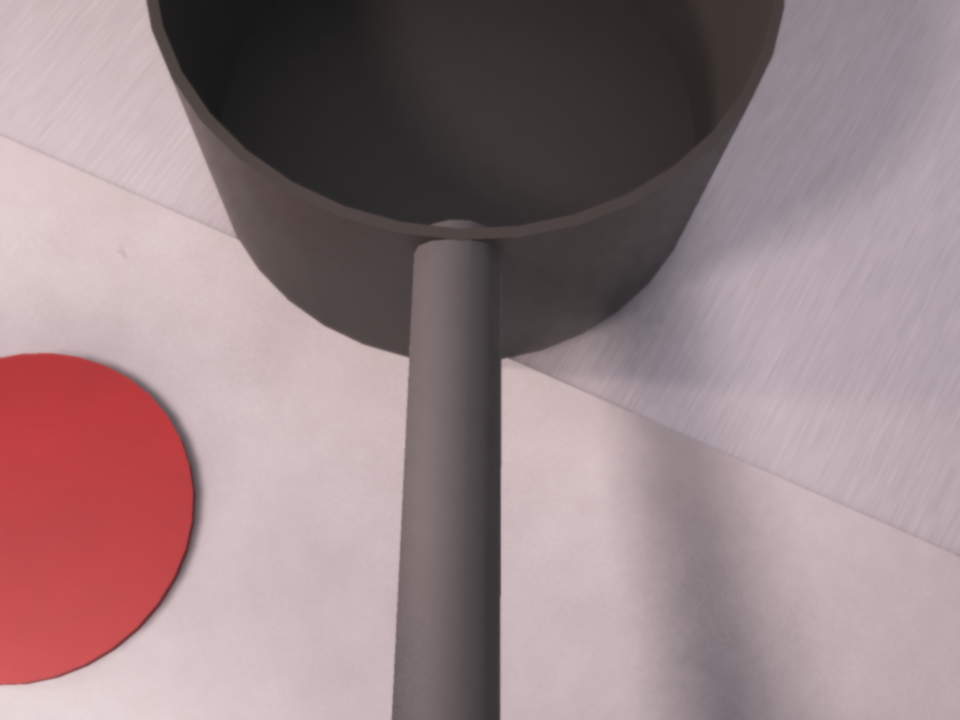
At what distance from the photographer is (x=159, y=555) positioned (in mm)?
356

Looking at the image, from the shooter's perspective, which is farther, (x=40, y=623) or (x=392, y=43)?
(x=392, y=43)

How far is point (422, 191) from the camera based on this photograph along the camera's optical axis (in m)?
0.399

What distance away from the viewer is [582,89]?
0.415m

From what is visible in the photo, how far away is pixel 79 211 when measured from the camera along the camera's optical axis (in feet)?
1.301

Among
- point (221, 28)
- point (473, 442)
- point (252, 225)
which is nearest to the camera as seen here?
point (473, 442)

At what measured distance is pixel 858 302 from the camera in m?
0.398

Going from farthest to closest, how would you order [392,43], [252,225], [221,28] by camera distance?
[392,43] → [221,28] → [252,225]

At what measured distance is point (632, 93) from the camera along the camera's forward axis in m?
0.415

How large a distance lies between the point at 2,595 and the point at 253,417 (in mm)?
88

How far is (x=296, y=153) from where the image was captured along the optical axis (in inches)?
15.83

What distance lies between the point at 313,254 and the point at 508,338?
69 millimetres

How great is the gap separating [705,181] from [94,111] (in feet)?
0.683

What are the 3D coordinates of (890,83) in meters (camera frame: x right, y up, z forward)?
(0.144, 0.097, 0.427)

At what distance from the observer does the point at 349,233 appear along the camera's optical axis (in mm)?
303

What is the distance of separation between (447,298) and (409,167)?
12.8 centimetres

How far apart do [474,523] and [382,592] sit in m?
0.110

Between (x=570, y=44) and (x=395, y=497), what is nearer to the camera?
(x=395, y=497)

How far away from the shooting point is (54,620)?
34.8 centimetres

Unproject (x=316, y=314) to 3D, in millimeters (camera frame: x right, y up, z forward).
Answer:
(-51, 14, 380)

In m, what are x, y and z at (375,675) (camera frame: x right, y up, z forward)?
(-0.030, -0.091, 0.350)

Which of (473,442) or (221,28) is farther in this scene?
(221,28)

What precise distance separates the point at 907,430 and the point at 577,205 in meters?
0.127
